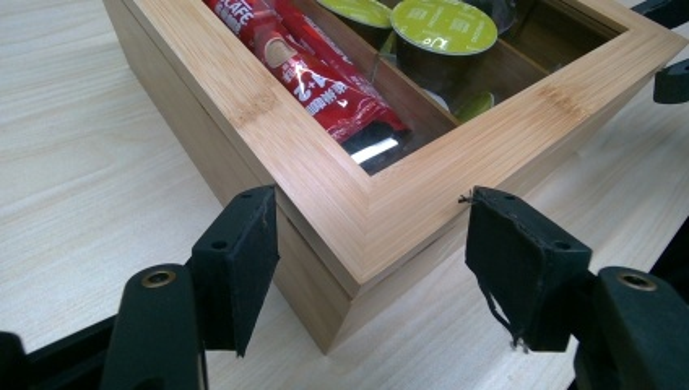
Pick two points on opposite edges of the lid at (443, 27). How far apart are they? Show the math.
Real size ~ 5.1 cm
Endpoints: (394, 27), (494, 27)
Size in the image = 494 - 394 = 100 px
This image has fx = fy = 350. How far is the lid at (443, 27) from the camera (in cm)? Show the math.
Depth = focal length * real size / size in the image = 350 * 5.1 / 100 = 17.8 cm
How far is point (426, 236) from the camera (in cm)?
9.6
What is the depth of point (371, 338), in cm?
16.3
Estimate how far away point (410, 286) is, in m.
0.176
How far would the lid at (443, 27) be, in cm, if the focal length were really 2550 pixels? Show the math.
Depth = focal length * real size / size in the image = 2550 * 5.1 / 100 = 130.1 cm
